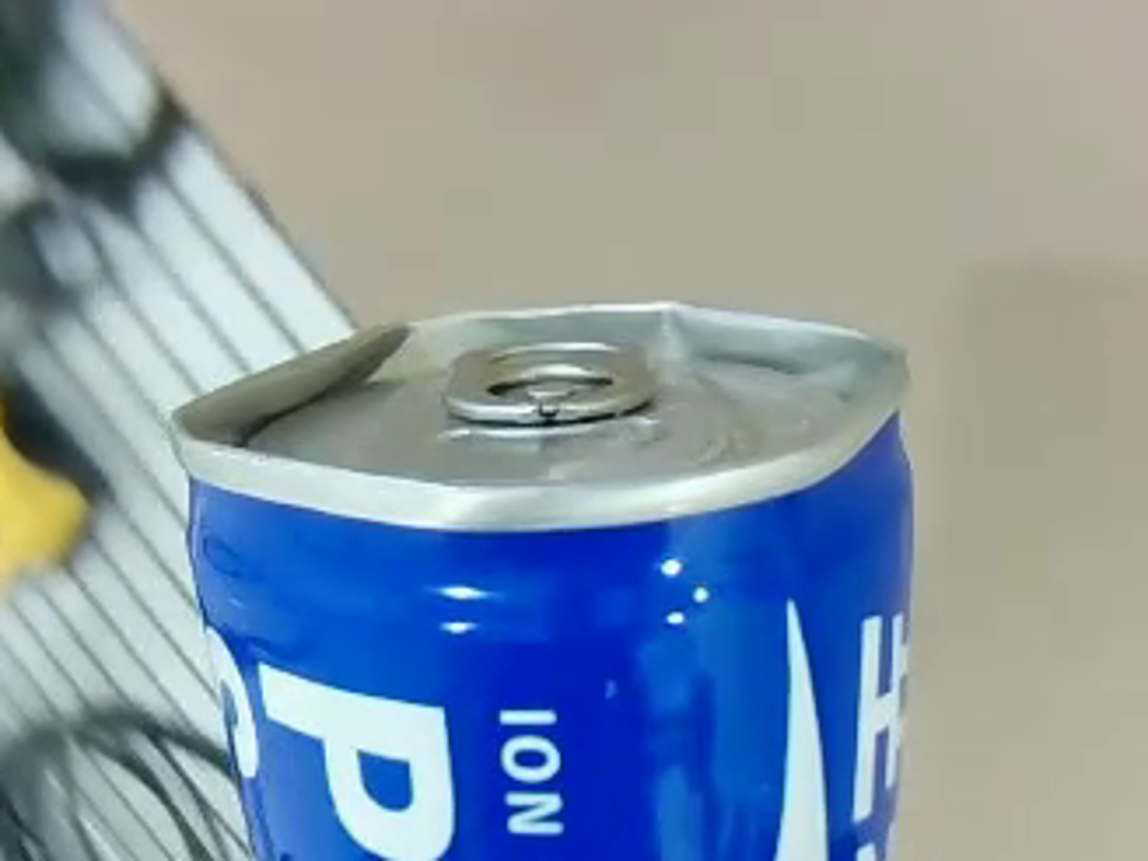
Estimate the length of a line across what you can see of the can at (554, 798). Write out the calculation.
Actual span ~ 4.7 cm
Edges: (245, 809), (892, 788)
Span in pixels = sqrt((892 - 245)**2 + (809 - 788)**2) = 647 px
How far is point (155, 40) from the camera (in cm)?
36.0
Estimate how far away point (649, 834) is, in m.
0.079
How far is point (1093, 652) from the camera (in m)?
0.296
